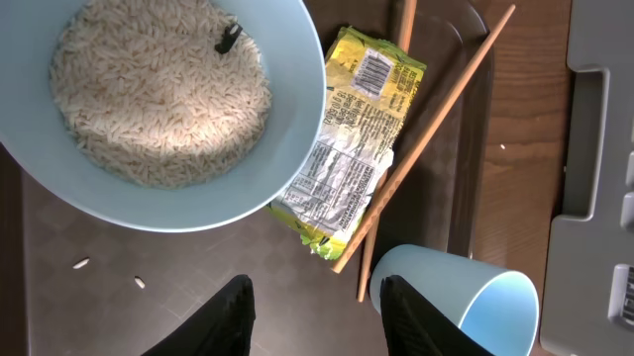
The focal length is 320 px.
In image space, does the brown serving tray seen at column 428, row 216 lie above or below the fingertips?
The brown serving tray seen at column 428, row 216 appears above the fingertips in the image.
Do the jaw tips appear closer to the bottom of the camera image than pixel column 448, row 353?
No.
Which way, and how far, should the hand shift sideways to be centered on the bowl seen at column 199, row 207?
Something like 53 millimetres left.
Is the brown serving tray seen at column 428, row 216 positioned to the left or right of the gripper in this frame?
Hmm, right.
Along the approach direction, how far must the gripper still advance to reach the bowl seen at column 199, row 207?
About 53 millimetres, forward only.
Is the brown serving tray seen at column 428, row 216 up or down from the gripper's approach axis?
The gripper should go down.
